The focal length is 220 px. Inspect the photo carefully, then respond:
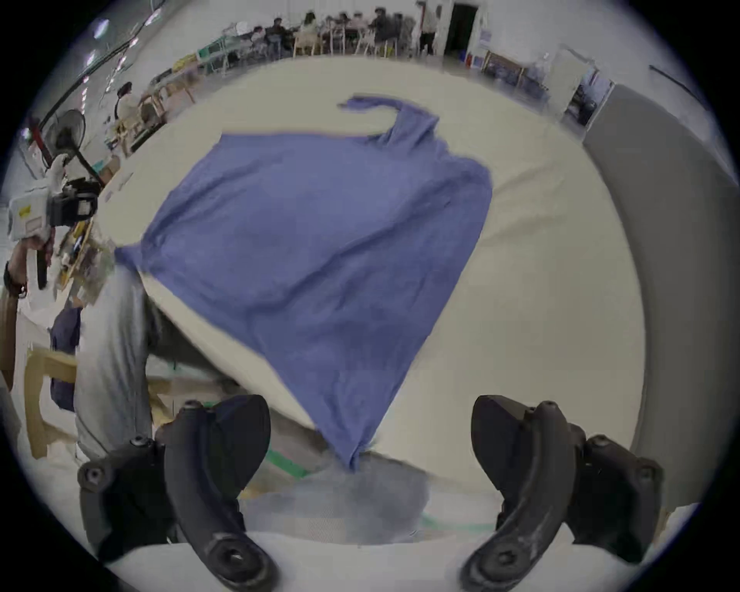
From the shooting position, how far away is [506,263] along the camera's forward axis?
0.894ft

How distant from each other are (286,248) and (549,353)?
15.12 inches

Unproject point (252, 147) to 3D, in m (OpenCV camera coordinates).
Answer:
(-0.252, -0.321, 0.356)

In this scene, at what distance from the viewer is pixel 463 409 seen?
0.706ft

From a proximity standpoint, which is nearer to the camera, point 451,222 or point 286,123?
point 451,222

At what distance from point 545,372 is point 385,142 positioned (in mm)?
466

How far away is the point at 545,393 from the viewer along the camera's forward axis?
0.21 meters

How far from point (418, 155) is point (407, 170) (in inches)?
2.18

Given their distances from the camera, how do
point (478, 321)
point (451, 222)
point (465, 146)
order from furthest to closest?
point (465, 146)
point (451, 222)
point (478, 321)

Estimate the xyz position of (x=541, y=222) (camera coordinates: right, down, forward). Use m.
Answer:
(0.317, -0.136, 0.309)

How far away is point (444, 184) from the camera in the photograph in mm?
317

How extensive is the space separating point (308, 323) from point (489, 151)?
516mm

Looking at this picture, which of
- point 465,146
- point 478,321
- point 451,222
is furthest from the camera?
point 465,146

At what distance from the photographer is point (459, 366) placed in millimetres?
226

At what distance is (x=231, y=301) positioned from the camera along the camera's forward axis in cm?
25.9

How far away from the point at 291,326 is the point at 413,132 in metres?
0.43

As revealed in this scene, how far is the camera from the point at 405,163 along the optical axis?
33.3cm

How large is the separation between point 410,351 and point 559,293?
0.26 meters

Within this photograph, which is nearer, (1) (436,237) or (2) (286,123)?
(1) (436,237)

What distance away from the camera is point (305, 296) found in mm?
256

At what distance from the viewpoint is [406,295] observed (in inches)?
10.04

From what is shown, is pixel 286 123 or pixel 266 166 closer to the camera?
pixel 266 166

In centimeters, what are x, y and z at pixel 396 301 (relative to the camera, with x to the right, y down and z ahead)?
(3.1, 0.7, 25.1)
